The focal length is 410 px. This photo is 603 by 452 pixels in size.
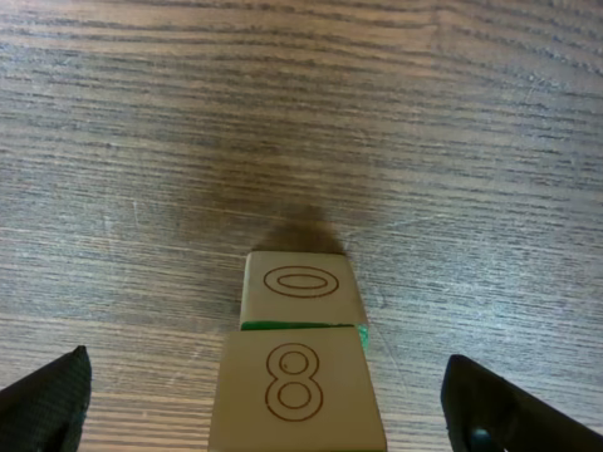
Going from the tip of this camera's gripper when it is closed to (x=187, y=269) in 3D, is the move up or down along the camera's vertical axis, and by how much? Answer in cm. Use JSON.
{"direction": "up", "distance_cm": 2.1}

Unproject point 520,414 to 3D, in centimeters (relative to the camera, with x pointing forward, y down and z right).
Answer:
(7.0, 3.1, 3.6)

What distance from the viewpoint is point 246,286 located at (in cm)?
10.5

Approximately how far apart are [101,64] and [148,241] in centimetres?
4.9

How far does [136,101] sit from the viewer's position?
0.096m

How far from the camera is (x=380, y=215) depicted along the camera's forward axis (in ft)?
0.380

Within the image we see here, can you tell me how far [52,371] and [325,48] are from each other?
0.090 meters

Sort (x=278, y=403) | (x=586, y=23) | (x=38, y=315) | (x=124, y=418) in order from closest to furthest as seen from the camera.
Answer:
(x=278, y=403), (x=586, y=23), (x=38, y=315), (x=124, y=418)

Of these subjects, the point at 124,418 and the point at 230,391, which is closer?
the point at 230,391

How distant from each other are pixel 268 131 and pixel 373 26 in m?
0.034

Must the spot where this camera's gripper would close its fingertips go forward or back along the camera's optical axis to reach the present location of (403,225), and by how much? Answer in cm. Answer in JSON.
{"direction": "forward", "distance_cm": 2.3}

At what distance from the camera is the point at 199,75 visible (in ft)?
0.311

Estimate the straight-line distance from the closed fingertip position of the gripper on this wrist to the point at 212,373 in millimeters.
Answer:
56

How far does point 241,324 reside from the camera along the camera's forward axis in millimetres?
93

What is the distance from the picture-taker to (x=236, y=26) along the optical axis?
0.297 ft

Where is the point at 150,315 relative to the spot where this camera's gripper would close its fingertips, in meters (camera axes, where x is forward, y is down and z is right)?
(0.034, -0.005, -0.041)

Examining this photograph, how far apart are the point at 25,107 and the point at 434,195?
0.355 ft

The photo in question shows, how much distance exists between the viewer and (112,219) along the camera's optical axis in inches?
4.38

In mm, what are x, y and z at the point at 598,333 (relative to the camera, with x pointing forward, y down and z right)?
(142, 35, 97)

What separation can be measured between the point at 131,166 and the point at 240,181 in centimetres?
2.9

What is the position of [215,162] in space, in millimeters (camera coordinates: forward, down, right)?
(105, -17, -23)

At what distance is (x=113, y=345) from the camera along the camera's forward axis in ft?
0.440

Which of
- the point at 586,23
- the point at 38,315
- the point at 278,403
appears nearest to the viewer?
the point at 278,403

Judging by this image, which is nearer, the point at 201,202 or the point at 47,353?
the point at 201,202

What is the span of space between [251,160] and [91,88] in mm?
43

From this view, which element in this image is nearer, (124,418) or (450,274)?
(450,274)

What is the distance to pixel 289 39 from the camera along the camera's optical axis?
93 millimetres
